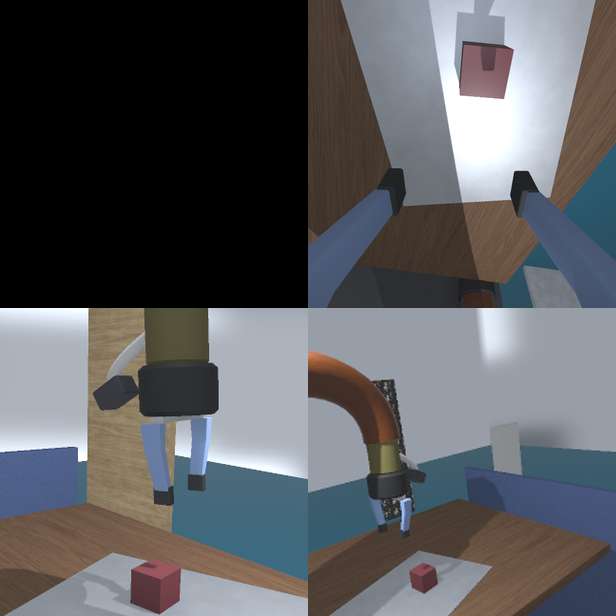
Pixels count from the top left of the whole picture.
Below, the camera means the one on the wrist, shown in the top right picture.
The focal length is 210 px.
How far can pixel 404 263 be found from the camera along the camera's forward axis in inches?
17.25

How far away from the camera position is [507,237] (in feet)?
1.301

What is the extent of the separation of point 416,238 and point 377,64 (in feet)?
1.013

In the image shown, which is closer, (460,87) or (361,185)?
(460,87)

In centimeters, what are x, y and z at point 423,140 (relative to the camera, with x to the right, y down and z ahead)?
(-5.1, -1.8, 27.6)

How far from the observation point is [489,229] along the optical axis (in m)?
0.382

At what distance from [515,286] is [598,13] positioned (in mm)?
2295

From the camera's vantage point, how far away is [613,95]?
9.88 inches

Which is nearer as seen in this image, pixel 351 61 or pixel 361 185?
pixel 351 61

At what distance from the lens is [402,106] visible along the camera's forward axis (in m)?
0.250

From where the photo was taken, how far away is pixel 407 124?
26.4cm

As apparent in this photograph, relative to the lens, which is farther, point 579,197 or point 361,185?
point 579,197

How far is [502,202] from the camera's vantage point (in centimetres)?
34.6

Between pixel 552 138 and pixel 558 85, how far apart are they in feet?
0.232

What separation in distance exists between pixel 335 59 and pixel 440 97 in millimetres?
120

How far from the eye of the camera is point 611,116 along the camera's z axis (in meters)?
0.266

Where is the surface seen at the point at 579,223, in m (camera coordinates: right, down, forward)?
(0.855, 0.507, 1.498)
